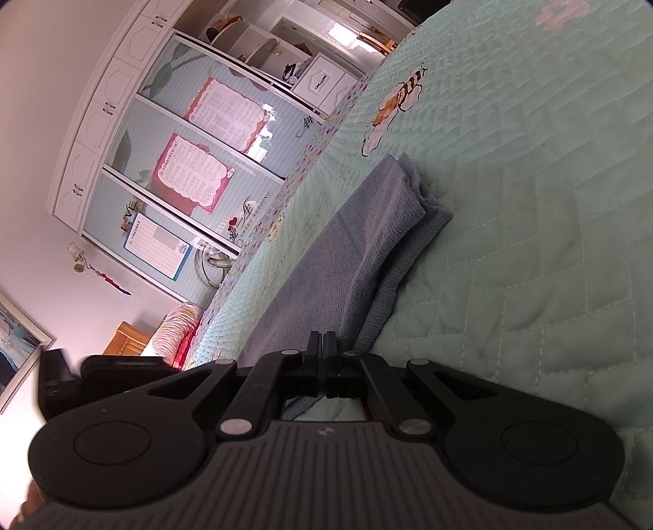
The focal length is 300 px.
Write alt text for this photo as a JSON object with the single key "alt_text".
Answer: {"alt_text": "A black gripper reaches toward a folded grey cloth on a pale green quilted bedspread, with a white wardrobe with sliding doors behind."}
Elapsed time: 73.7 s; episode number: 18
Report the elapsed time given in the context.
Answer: 73.7 s
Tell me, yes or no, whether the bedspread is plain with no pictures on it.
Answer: No, it has decorative motifs.
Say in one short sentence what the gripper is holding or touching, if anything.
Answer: The gripper's jaws are at the near end of a folded grey cloth and appear to be touching it.
Compute the depth of the striped pillow seen at <179, 326> in camera coordinates. [cm]
Answer: 159.3
